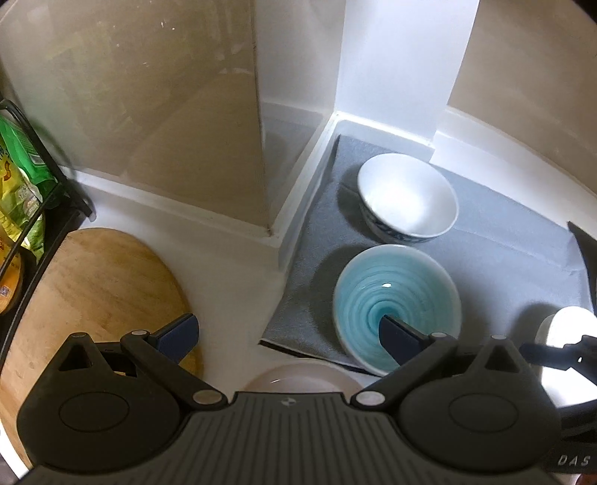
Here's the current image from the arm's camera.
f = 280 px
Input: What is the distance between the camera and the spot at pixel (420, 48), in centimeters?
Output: 20.6 centimeters
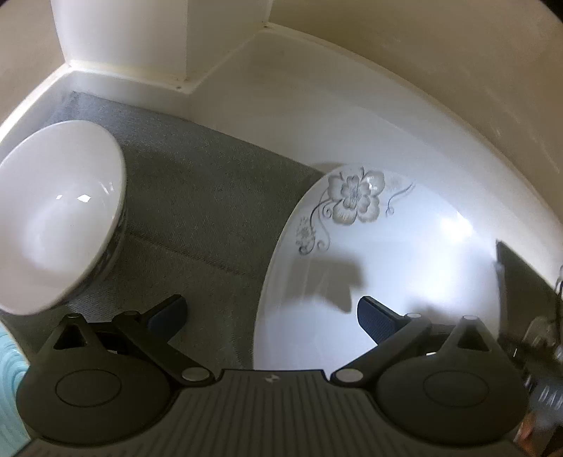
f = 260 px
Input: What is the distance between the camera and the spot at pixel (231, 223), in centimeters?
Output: 18.7 centimeters
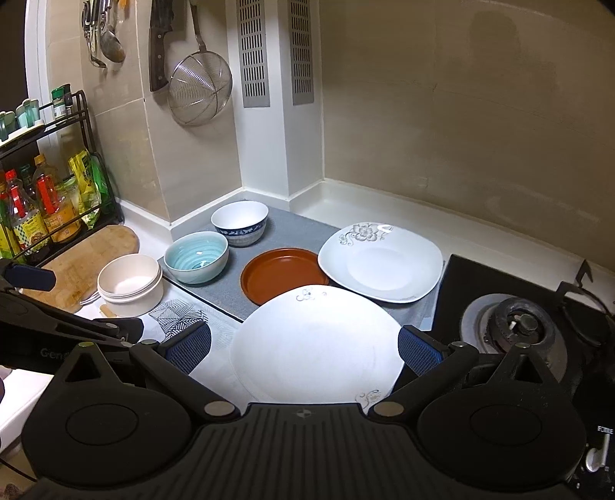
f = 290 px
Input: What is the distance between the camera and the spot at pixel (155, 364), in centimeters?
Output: 7.3 centimeters
